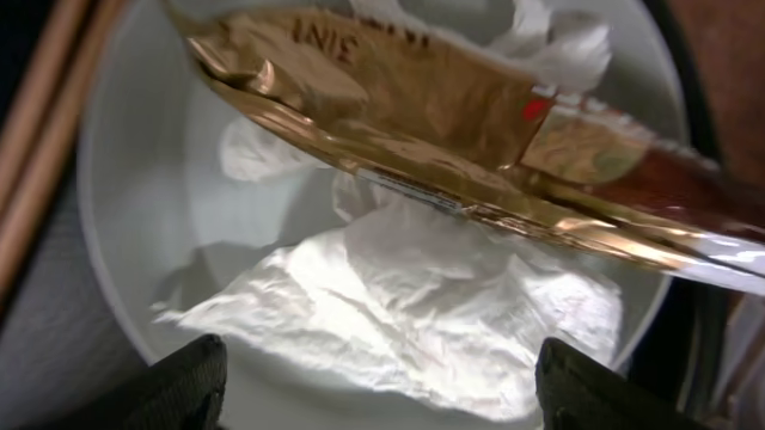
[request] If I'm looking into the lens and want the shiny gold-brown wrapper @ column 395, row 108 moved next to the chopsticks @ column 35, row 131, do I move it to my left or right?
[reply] right
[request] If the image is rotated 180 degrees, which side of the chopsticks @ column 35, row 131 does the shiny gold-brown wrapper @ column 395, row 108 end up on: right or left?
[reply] left
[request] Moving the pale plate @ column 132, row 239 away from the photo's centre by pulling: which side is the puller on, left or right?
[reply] left
